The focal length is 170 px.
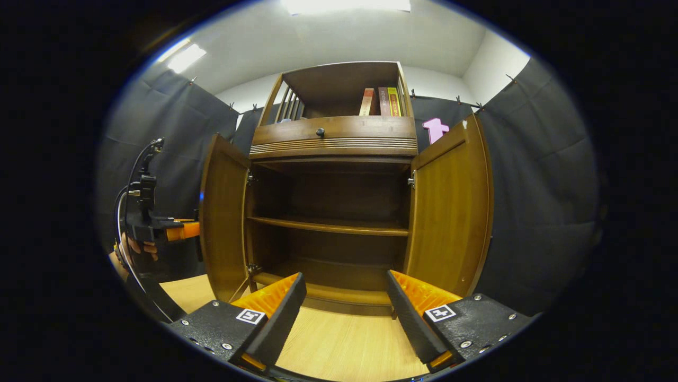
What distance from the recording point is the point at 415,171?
1.395 ft

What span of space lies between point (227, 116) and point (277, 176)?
3.177 feet

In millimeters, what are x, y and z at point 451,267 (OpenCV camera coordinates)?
(176, 129, 201)

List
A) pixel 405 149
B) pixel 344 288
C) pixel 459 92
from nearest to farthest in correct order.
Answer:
1. pixel 405 149
2. pixel 344 288
3. pixel 459 92

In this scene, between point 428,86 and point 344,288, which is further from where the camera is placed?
point 428,86

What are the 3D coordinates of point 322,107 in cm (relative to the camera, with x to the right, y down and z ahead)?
(-11.6, -64.4, 95.8)

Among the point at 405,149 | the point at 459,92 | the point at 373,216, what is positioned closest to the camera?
the point at 405,149

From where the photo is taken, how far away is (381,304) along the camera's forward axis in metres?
0.456

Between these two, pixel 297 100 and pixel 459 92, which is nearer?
pixel 297 100

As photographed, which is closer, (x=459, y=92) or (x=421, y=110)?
(x=421, y=110)

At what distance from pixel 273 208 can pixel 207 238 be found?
0.433 metres

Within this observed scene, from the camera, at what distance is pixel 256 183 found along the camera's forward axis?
1.982 ft

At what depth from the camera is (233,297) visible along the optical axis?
35.6 cm

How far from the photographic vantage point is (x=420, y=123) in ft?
3.061

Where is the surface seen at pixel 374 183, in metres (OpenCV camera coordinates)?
(0.175, -0.068, 0.842)

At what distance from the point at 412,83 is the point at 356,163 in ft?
5.458

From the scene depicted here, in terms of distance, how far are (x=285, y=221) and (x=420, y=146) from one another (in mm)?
892

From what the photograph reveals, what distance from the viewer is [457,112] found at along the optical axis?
86.6cm

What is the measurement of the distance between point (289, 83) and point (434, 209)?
0.974 meters

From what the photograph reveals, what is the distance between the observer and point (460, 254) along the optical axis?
185mm

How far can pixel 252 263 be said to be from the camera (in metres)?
0.543

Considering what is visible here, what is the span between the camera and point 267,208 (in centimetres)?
69.6

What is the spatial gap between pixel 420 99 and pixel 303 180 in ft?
3.492
